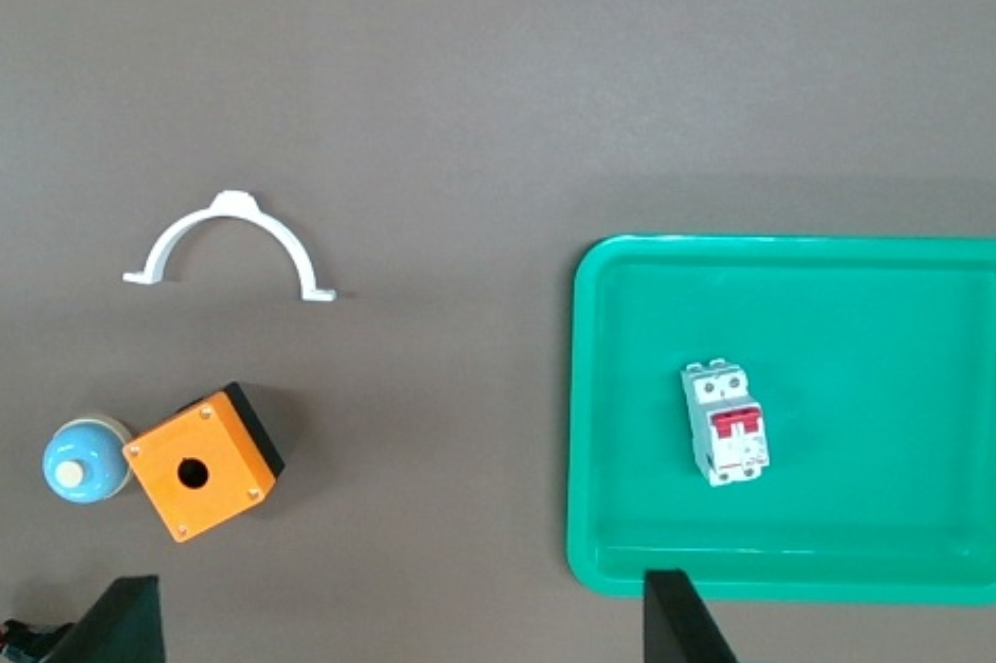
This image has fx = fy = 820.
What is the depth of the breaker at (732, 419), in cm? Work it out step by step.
Physical span ~ 4.5 cm
Edges: (691, 426), (760, 415)
Apparent span = sqrt((760 - 691)**2 + (426 - 415)**2) = 70 px
Depth = focal length * physical span / apparent span = 820 * 4.5 / 70 = 52.7 cm
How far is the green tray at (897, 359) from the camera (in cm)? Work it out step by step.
Physical span ~ 25.7 cm
Edges: (810, 598), (817, 238)
Apparent span = sqrt((817 - 810)**2 + (598 - 238)**2) = 360 px
Depth = focal length * physical span / apparent span = 820 * 25.7 / 360 = 58.5 cm
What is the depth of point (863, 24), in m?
0.554
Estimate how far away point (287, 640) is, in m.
0.634
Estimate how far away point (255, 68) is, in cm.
57.5
